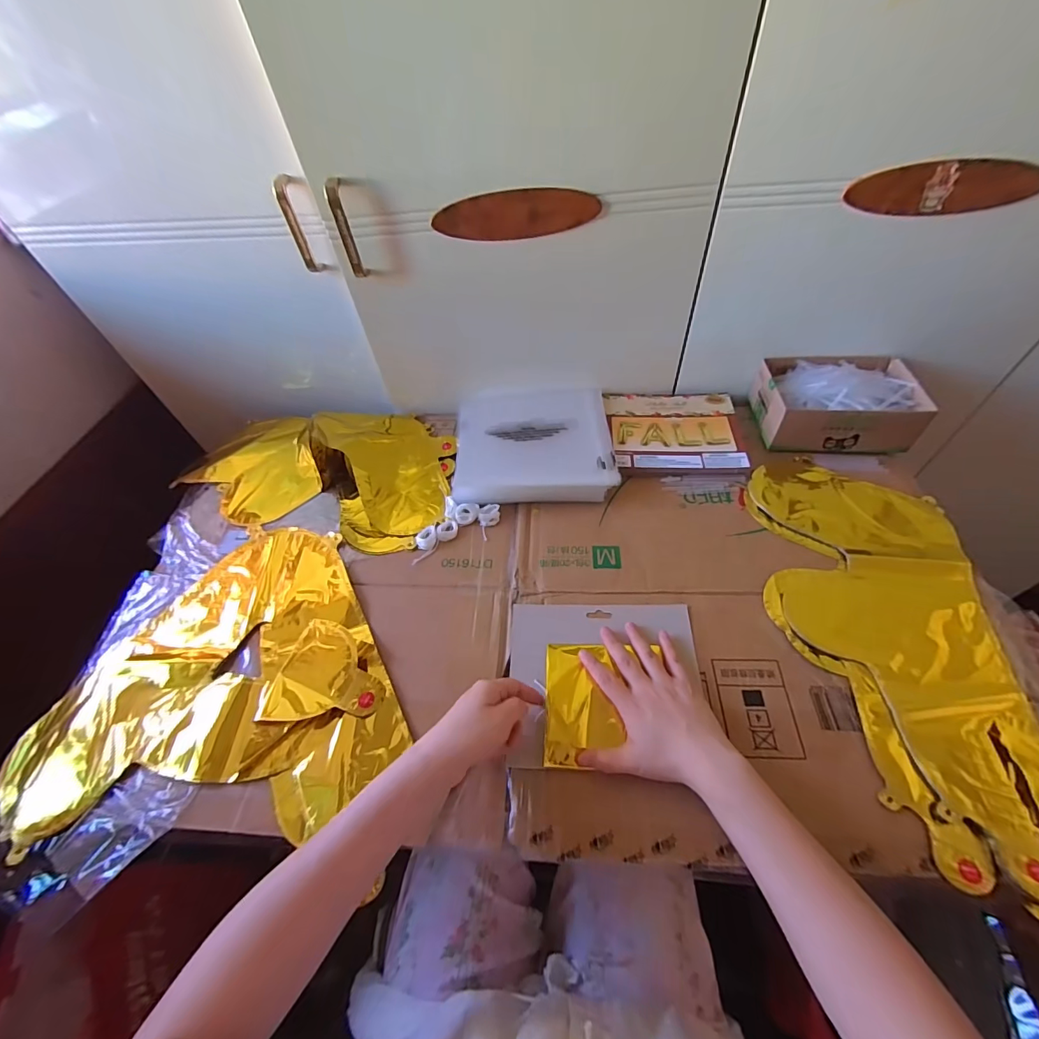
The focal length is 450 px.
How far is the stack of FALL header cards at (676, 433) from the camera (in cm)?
65.8
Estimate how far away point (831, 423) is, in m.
0.59
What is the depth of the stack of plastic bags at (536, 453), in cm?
64.7
